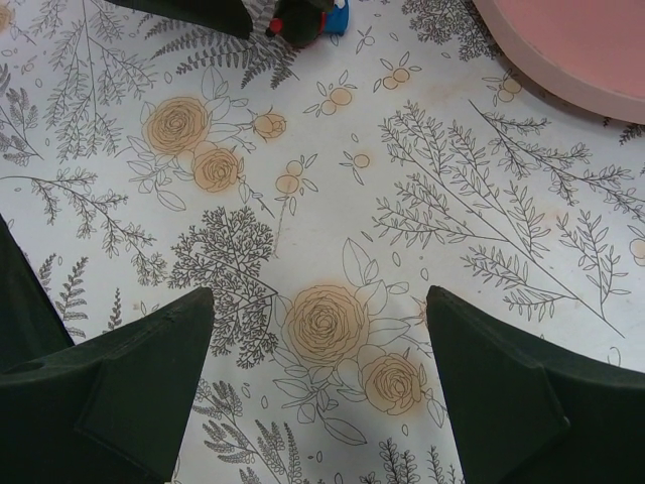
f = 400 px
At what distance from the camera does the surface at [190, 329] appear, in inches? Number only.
5.0

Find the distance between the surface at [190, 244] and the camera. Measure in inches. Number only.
8.3

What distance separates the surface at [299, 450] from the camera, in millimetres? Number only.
178

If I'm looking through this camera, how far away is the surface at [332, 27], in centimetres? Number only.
23.1

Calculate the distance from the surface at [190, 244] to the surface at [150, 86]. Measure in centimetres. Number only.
11.0

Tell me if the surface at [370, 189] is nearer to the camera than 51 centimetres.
yes

